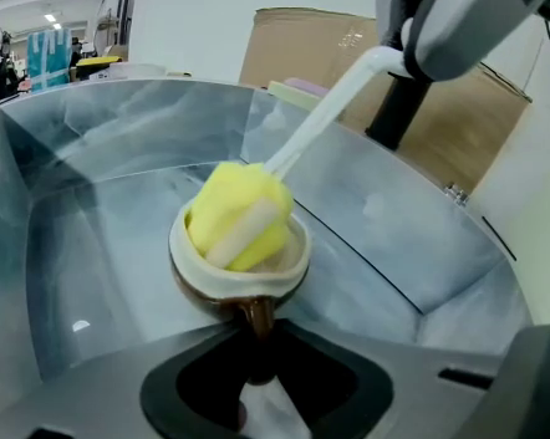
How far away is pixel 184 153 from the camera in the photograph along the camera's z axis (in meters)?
0.26

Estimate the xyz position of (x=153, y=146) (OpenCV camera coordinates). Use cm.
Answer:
(-16.3, -10.2, 21.8)

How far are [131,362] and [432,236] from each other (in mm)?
306

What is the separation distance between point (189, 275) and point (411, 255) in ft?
0.78

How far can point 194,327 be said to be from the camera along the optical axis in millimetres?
118

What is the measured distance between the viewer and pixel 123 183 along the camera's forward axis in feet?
0.65

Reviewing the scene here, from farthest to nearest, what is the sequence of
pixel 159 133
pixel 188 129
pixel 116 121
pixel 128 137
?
pixel 188 129, pixel 159 133, pixel 128 137, pixel 116 121

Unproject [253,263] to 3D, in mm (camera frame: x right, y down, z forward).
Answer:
(-12, 25, 104)

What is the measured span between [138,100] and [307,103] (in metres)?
0.22

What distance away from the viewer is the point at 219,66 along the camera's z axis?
530 mm

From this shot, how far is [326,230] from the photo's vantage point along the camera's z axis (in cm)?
27.0

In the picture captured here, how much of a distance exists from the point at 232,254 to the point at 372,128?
0.24 m

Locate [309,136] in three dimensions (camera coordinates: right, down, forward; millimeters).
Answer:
(15, -37, 79)

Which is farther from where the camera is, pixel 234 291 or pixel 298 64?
pixel 298 64

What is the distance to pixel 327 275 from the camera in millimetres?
205

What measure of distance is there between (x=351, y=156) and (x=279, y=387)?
243mm

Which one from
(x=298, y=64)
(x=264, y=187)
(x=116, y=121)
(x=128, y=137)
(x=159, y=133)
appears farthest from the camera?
(x=298, y=64)

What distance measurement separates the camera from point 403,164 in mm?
179

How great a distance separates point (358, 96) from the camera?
0.30m

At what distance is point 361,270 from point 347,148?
15.5 centimetres

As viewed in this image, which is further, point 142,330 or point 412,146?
point 412,146

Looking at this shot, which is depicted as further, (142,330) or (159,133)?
(159,133)

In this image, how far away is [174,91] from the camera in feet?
0.63
